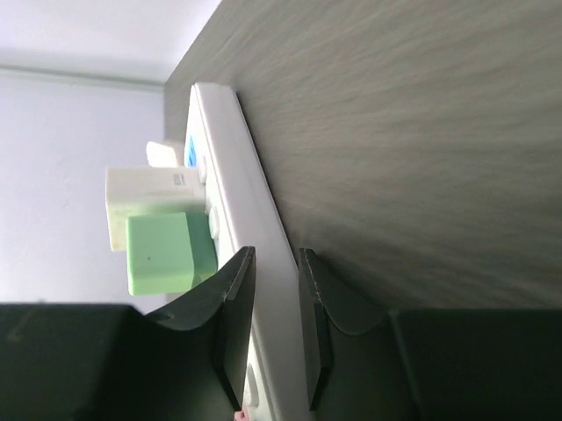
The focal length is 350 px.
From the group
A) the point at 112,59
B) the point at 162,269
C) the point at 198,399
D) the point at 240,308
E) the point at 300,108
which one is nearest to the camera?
the point at 198,399

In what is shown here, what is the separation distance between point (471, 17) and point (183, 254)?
0.165 m

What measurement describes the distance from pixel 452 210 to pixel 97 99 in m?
0.861

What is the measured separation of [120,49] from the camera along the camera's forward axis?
50.7 centimetres

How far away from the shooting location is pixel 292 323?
0.435 feet

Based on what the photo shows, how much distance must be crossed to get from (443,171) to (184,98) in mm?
471

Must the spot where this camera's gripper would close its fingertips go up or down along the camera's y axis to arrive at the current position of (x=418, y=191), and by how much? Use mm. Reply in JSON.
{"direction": "up", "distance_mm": 23}

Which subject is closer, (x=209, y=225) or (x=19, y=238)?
(x=209, y=225)

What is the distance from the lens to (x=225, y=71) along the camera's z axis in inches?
10.35

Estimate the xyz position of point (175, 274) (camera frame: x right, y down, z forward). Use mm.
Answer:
(-58, 34, 185)

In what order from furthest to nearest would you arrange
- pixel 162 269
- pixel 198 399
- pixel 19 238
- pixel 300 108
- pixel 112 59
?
1. pixel 19 238
2. pixel 112 59
3. pixel 162 269
4. pixel 300 108
5. pixel 198 399

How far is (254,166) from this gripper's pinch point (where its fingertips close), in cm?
5.8

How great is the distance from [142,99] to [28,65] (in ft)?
0.720

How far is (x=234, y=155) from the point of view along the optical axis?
19.0 centimetres

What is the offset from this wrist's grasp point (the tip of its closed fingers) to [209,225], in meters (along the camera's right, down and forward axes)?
(-0.040, -0.009, 0.054)

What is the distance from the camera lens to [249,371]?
0.130m

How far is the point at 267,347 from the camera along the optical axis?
125 mm

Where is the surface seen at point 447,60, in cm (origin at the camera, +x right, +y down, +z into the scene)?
(3.8, -3.4, 7.9)

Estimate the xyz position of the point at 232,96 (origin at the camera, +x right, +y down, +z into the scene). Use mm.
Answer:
(-32, -74, 222)

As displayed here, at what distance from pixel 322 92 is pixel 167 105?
670 mm

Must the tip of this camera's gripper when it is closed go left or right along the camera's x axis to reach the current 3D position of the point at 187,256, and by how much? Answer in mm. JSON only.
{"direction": "left", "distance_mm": 50}

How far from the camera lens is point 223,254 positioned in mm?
175

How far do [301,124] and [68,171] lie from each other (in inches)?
31.51

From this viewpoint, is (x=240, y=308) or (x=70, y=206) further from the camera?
(x=70, y=206)

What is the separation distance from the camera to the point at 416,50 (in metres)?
0.087

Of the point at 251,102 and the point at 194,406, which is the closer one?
the point at 194,406

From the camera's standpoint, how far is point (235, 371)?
9.3cm
